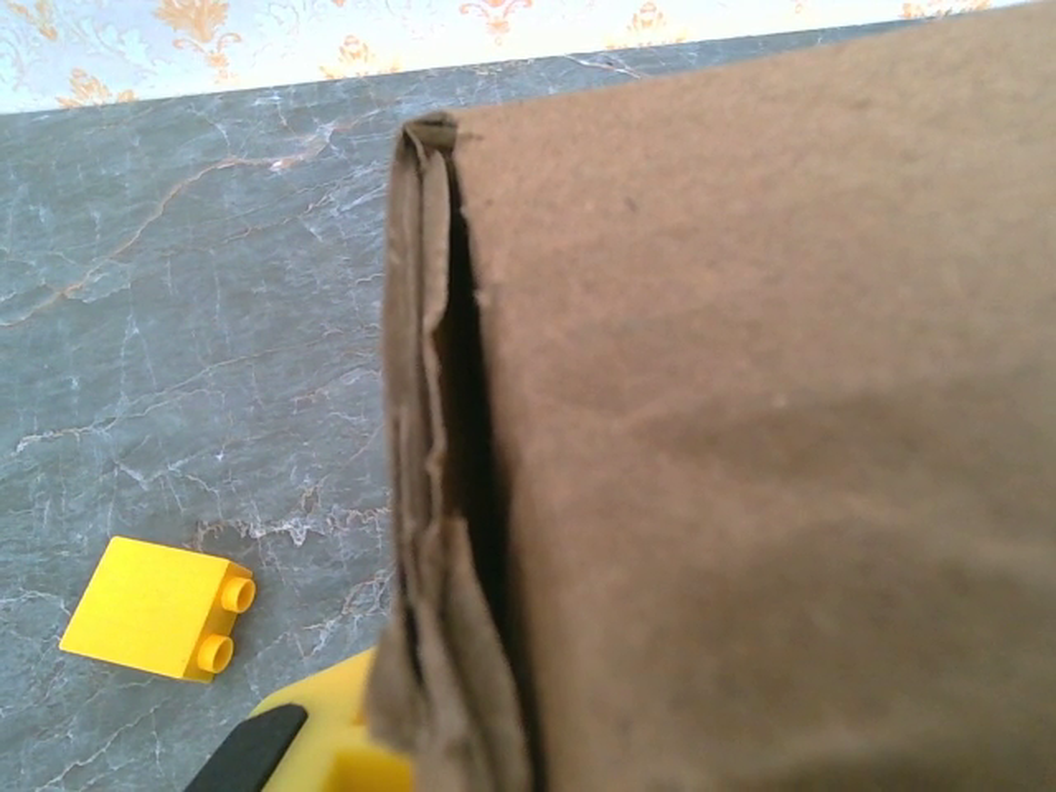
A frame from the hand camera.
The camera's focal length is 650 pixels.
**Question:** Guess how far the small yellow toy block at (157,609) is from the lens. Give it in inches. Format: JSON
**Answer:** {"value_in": 6.9}

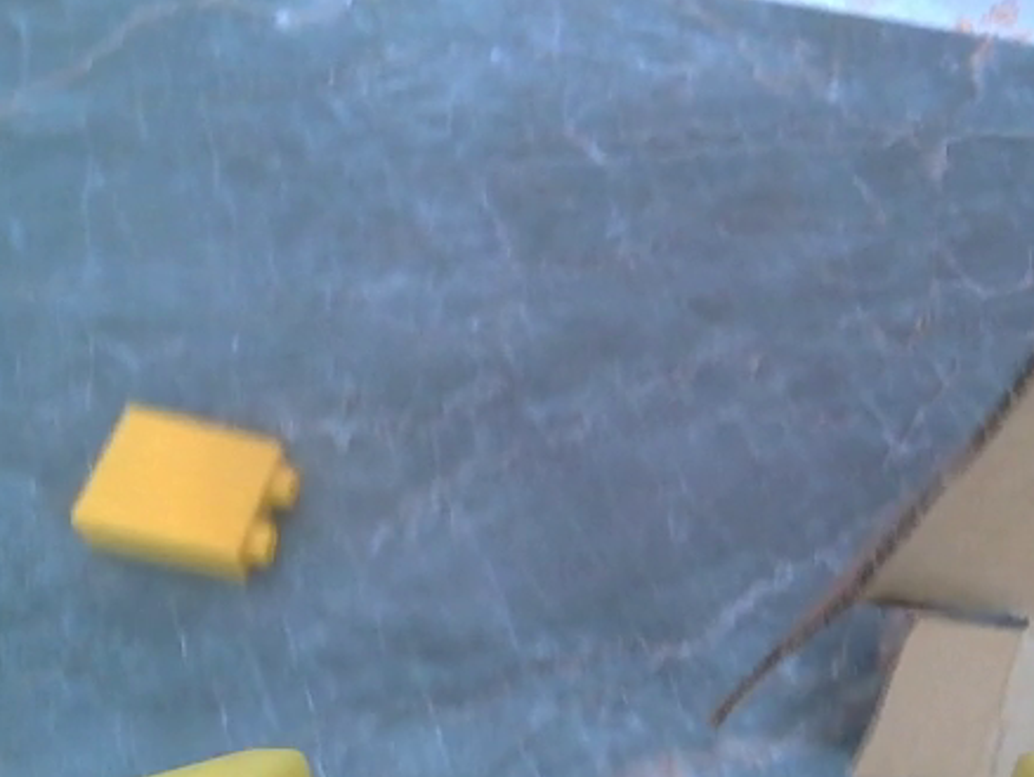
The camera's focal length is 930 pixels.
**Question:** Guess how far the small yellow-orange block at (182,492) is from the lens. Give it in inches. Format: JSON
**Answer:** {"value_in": 8.6}

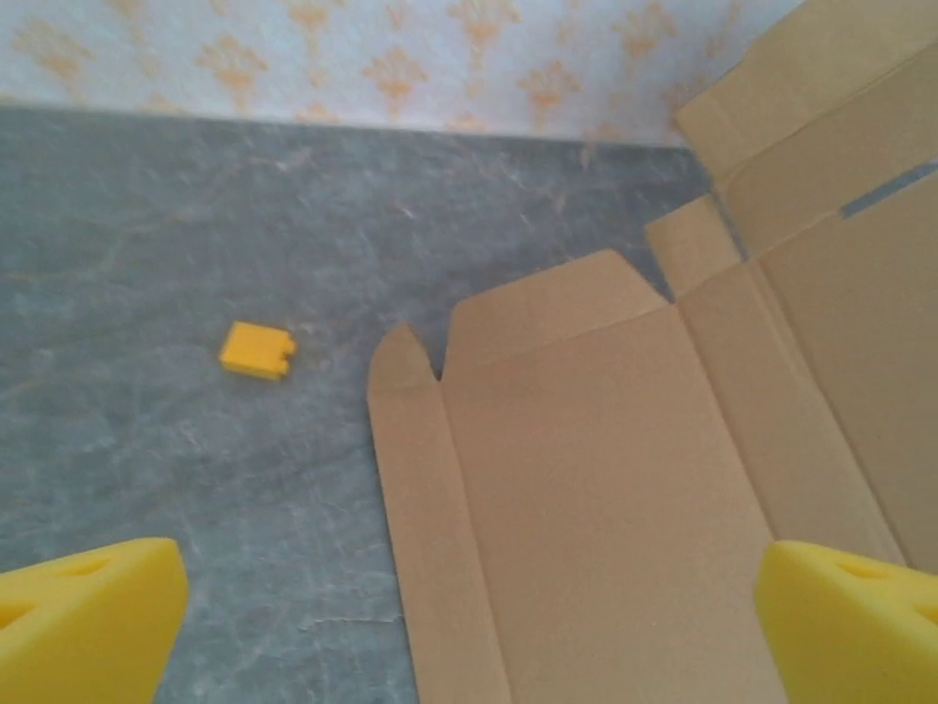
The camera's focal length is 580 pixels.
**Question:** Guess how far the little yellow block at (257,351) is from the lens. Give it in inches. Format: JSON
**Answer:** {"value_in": 15.5}

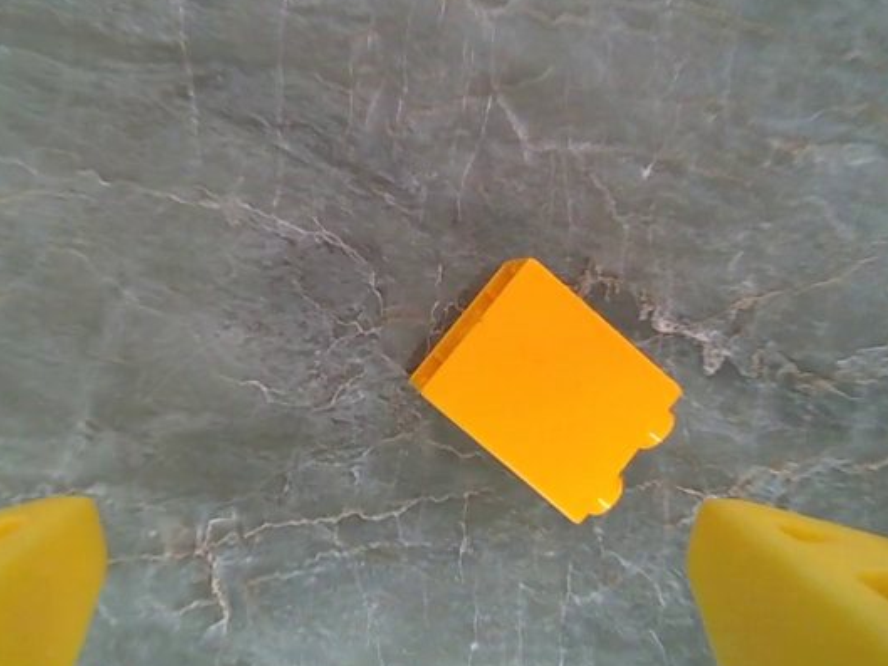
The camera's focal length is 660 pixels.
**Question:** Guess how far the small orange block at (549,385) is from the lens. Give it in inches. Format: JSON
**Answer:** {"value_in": 4.6}

